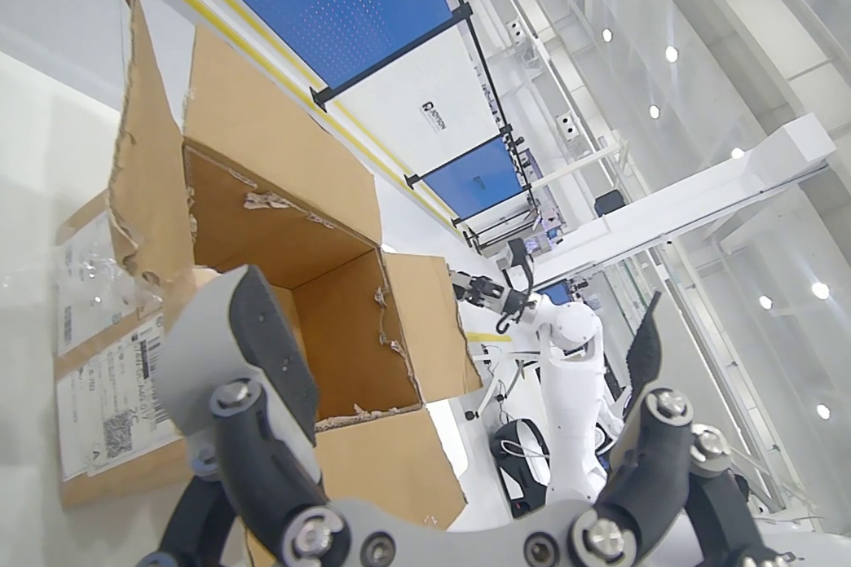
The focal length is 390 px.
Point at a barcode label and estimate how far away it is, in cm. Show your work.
Pixel: (121, 425)
Edges: (119, 413), (119, 456)
Size in the image = 456 - 413 = 43 px
Actual size ~ 2.9 cm
Depth = focal length * actual size / size in the image = 390 * 2.9 / 43 = 26.3 cm
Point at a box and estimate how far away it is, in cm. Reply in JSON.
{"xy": [254, 183], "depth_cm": 37.1}
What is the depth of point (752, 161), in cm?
603.3
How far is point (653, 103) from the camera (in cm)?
764.7
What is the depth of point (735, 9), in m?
5.759
